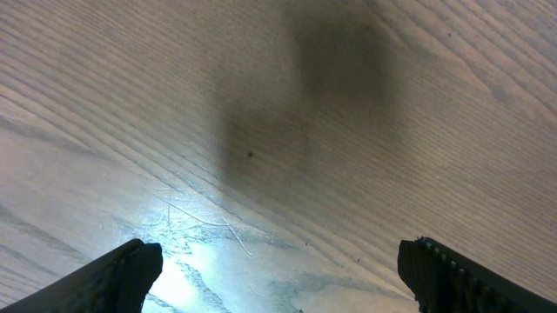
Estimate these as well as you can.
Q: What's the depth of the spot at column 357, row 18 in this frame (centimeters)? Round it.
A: 22 centimeters
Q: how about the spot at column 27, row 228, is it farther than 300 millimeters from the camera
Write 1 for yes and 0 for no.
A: 0
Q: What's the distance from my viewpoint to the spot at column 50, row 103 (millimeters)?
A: 190 millimeters
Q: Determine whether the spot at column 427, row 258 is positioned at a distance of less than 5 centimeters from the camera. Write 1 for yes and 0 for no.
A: 0
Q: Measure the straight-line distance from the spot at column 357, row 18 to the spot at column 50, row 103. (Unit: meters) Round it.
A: 0.23 meters
